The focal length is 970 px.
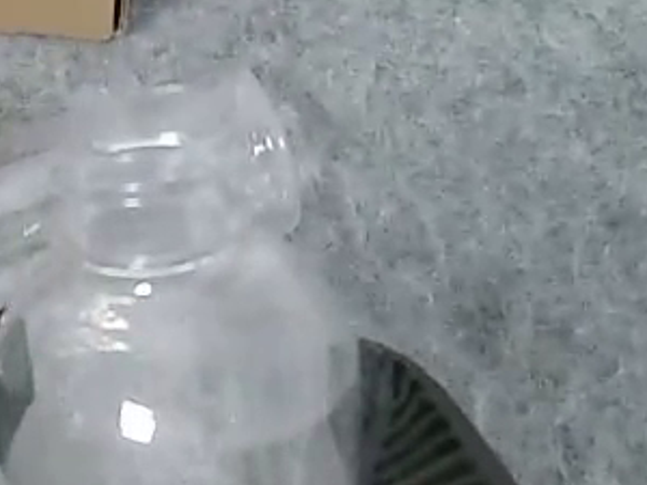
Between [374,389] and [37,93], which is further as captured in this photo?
[37,93]

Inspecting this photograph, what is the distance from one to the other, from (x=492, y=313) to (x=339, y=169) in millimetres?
52

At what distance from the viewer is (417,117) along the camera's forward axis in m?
0.260

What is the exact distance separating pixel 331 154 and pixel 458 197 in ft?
0.113

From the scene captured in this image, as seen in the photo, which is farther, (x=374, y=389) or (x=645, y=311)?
(x=645, y=311)

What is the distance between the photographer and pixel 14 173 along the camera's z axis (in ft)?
0.739

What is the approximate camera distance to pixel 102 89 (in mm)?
242

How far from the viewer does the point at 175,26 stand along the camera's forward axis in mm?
251

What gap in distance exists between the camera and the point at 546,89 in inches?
10.67

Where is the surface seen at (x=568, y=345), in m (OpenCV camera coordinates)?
(0.060, 0.025, 0.252)

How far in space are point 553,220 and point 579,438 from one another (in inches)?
2.15

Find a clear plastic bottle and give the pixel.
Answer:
[156,218]

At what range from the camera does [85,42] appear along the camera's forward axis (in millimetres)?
244

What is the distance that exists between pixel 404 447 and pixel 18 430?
0.159 feet

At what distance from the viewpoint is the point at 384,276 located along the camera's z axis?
245mm

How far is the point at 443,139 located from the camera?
0.851ft

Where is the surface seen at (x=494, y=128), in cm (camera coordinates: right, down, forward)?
(4.5, -3.0, 26.4)

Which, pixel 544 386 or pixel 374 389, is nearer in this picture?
pixel 374 389
